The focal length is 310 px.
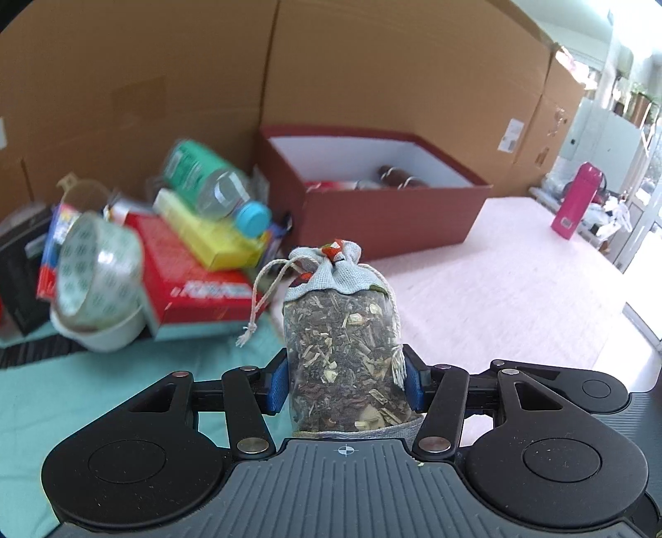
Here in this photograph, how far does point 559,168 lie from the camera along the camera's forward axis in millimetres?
921

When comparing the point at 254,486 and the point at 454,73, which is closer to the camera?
the point at 254,486

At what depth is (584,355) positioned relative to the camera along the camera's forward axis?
32.7 cm

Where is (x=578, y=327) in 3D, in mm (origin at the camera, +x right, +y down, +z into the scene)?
(359, 70, 371)

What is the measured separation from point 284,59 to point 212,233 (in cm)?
25.1

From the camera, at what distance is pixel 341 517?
4.2 cm

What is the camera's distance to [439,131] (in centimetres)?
52.5

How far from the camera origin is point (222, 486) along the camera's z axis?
0.049 m

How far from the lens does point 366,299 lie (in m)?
0.136

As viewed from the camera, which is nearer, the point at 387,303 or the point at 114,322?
the point at 387,303

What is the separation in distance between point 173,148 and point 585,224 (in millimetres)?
1038

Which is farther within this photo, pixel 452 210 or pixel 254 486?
pixel 452 210

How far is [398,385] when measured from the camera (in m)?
0.122

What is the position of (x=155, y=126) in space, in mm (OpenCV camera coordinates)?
(-232, -191, 297)

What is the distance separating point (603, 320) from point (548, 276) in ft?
0.448

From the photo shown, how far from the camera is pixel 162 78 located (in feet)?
0.855

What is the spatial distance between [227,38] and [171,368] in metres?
0.366
